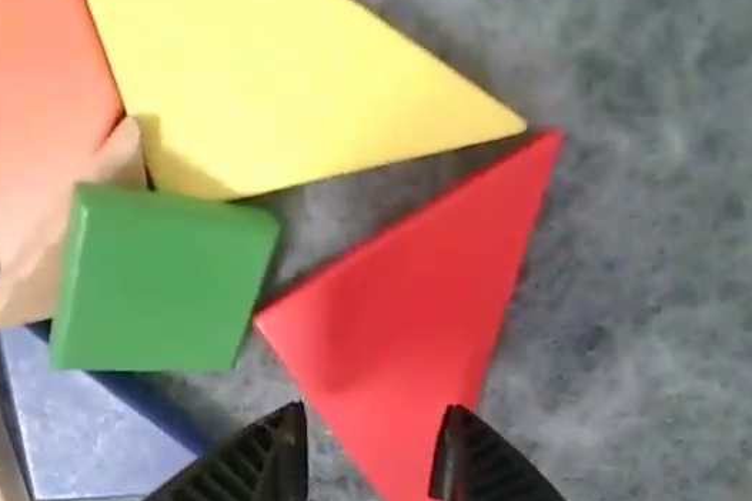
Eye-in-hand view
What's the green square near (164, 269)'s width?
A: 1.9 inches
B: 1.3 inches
B
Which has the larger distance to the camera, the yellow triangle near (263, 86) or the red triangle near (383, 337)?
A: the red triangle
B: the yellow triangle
A
